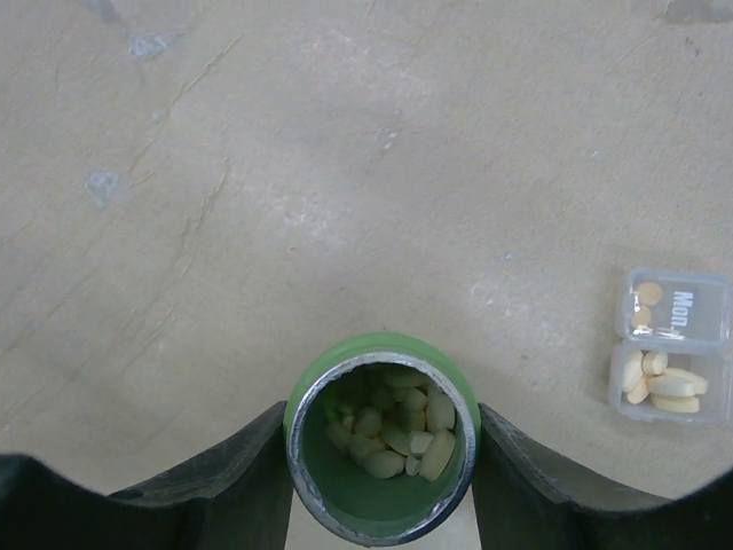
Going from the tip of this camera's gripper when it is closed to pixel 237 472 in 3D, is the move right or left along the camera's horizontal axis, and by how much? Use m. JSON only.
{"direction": "left", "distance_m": 0.027}

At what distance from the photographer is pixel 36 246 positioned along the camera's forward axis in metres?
0.244

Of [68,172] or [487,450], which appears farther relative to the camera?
[68,172]

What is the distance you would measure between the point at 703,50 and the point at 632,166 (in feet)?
0.193

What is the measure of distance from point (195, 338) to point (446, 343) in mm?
114

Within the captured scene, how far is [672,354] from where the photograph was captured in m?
0.201

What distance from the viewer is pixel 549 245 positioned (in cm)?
21.2

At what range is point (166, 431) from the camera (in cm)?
23.1

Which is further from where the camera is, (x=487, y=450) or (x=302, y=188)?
(x=302, y=188)

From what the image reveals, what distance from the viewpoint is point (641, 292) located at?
0.188 meters

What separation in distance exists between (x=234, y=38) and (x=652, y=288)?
0.697 feet

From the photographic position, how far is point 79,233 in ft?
0.790

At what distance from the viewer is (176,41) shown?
0.238m

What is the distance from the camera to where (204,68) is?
236 millimetres

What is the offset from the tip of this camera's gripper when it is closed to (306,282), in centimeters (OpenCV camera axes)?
(-3.2, -3.4, 8.0)

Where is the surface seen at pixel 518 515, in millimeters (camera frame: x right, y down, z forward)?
(29, 45, 91)

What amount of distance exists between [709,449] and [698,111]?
144 millimetres

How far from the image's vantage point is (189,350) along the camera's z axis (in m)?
0.231

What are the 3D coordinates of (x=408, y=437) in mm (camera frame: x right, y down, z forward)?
(12, 45, 136)

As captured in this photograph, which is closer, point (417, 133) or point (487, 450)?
point (487, 450)

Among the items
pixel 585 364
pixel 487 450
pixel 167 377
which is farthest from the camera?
pixel 167 377

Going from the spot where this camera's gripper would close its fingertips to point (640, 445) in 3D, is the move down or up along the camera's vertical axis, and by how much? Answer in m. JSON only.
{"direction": "down", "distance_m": 0.034}

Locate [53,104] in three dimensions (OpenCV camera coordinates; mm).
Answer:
(-150, -82, 245)

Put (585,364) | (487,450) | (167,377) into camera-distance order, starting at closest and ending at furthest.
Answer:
(487,450)
(585,364)
(167,377)

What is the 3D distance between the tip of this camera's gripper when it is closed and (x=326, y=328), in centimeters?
8.2

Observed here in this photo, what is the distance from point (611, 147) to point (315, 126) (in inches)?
5.14

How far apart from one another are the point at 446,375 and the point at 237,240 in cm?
14.8
